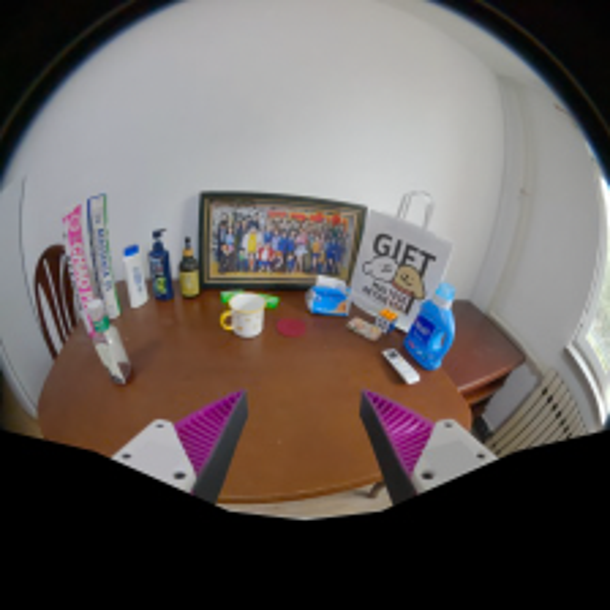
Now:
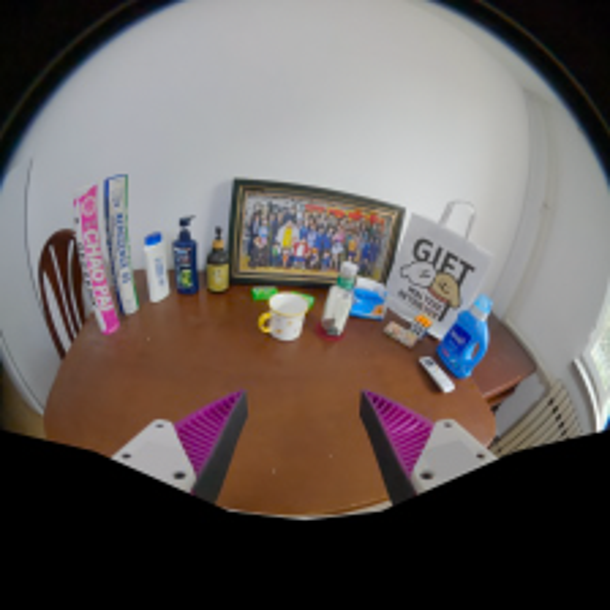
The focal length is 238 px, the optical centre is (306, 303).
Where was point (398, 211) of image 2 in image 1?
[361, 210]
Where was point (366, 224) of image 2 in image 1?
[328, 225]
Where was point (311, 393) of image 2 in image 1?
[267, 383]
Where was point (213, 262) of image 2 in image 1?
[184, 270]
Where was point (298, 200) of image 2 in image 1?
[260, 207]
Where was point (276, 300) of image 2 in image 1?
[237, 300]
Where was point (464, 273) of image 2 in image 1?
[425, 263]
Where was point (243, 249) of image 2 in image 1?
[213, 256]
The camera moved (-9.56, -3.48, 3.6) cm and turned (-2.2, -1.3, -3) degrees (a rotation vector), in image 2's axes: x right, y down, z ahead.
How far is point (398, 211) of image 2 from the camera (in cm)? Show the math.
In image 1: (361, 210)
Lens distortion: too large to triangulate
Depth ≈ 76.8 cm
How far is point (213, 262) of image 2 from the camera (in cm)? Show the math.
In image 1: (184, 270)
Lens distortion: too large to triangulate
Depth ≈ 64.4 cm
